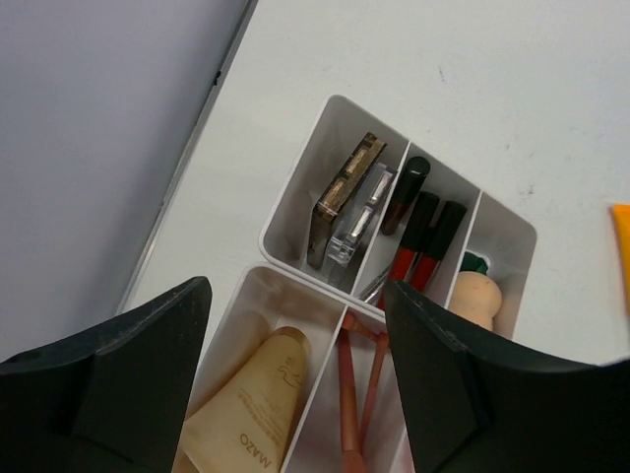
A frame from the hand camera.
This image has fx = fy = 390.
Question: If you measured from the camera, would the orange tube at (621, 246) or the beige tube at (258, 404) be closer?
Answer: The beige tube, it seems.

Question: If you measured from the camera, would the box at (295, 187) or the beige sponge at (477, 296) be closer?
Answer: The box, it seems.

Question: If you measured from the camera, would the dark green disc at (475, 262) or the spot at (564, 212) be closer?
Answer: The dark green disc at (475, 262), it seems.

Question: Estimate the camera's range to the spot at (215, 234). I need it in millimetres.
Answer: Maybe 320 mm.

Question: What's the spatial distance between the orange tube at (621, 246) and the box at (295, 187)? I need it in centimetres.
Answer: 27.5 cm

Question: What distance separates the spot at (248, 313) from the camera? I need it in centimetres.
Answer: Roughly 19.0 cm from the viewpoint.

